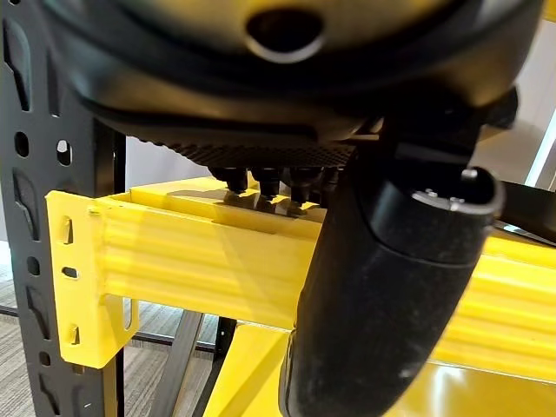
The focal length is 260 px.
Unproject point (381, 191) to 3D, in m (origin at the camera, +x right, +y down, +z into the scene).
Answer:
(0.021, -0.006, 0.062)

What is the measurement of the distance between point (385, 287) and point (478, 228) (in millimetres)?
25

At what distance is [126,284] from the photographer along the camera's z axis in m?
0.141

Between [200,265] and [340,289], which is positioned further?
[200,265]

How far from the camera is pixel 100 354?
6.36 inches

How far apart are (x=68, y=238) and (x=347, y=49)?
16.1 centimetres

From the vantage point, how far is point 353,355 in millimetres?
78

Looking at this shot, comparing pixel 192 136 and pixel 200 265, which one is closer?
pixel 192 136

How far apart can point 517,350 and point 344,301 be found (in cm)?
11.5

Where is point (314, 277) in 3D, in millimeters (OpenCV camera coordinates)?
(7, 19, 84)

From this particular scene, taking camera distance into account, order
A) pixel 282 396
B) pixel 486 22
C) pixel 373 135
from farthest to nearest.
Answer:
pixel 282 396 > pixel 373 135 > pixel 486 22

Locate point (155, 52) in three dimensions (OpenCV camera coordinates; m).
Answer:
(-0.024, -0.029, 0.046)

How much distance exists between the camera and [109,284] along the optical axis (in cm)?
14.4

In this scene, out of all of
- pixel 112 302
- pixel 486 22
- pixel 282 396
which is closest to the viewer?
pixel 486 22

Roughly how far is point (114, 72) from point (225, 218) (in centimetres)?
8.2

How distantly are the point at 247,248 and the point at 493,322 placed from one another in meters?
0.122

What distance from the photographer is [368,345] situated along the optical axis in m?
0.076

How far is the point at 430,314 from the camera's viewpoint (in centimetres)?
6.8

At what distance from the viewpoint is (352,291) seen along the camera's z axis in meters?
0.073

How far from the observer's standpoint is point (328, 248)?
77mm

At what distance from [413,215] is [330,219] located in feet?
0.075

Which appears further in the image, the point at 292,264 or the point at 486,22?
the point at 292,264

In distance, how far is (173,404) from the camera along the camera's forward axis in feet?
1.393
